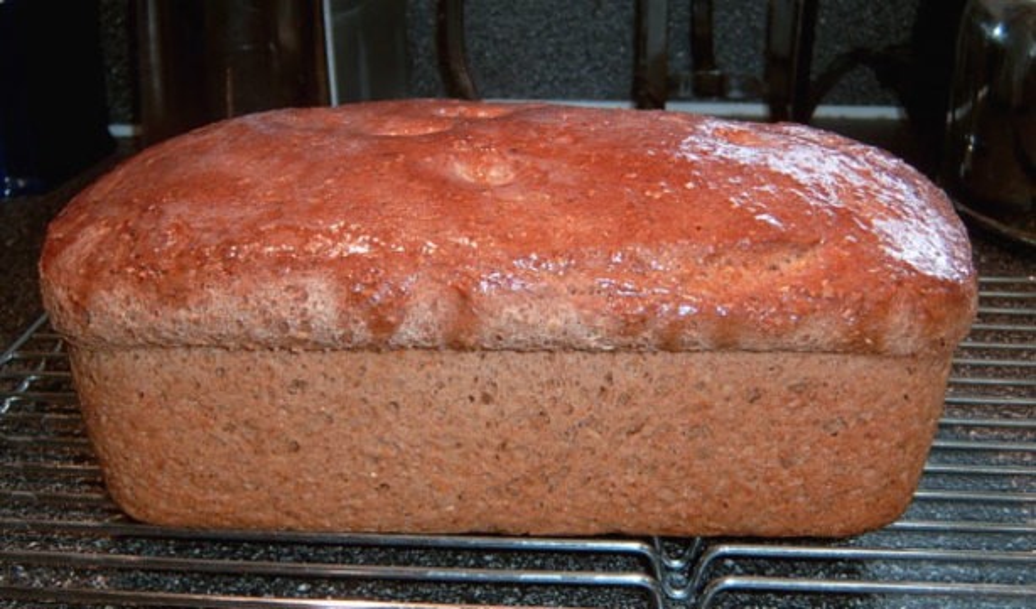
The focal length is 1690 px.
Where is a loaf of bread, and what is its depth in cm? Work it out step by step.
Pixel: (513, 323)
Edges: (48, 309), (965, 329)
Apparent span = √((965 − 48)² + (329 − 309)²) = 917 px
Actual span ≈ 24.5 cm
Depth = focal length × actual span ÷ apparent span = 1690 × 24.5 ÷ 917 = 45.2 cm
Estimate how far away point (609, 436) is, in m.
0.454
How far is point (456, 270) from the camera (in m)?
0.435
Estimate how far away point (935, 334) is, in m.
0.439
